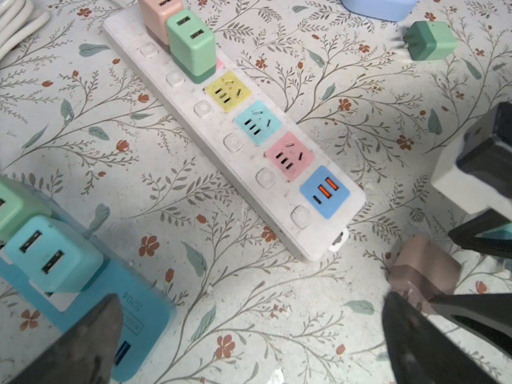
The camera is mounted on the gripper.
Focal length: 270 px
<question>Compute the distance between the fingertips and the blue adapter block at (29,246).
[A] 6in
[B] 3in</question>
<answer>A</answer>
